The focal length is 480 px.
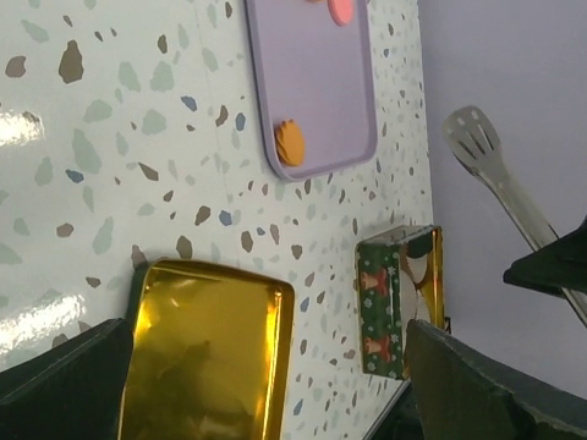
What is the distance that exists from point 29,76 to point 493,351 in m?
0.848

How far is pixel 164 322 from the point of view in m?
0.325

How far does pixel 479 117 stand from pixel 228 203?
0.846 feet

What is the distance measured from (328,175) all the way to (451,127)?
134 millimetres

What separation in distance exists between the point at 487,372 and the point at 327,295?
1.387 feet

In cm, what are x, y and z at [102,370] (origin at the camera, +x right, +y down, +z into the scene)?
(-5.0, 3.9, 12.1)

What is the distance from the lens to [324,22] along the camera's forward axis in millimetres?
506

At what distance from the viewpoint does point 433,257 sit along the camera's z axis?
27.23 inches

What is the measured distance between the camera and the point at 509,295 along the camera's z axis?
818 mm

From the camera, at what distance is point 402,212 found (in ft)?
2.309

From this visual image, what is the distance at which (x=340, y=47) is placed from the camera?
53.4 cm

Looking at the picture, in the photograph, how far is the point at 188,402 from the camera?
13.52 inches

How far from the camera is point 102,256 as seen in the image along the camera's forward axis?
288 mm

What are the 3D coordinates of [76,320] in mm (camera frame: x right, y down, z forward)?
(-126, 59, 273)

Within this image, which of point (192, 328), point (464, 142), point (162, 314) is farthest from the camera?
point (464, 142)

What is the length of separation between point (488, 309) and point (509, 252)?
0.115 m

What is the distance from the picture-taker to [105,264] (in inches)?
11.39

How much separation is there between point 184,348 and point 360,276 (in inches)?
11.14

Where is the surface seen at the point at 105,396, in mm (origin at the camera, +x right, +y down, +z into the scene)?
(-50, 47, 123)

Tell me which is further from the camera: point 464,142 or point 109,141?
point 464,142

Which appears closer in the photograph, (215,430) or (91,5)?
(91,5)

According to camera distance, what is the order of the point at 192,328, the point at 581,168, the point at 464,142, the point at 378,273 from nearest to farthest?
the point at 192,328
the point at 464,142
the point at 378,273
the point at 581,168

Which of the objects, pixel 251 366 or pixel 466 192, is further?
pixel 466 192
